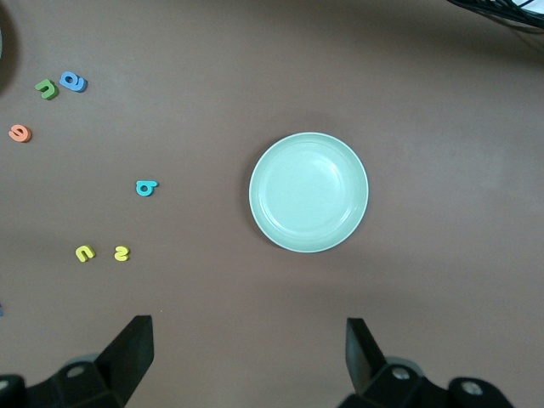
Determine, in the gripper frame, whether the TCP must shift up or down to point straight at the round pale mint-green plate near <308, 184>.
Up
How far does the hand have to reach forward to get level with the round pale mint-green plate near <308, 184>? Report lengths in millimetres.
About 400 mm
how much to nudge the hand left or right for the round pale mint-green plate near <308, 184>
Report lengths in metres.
Right 0.073 m
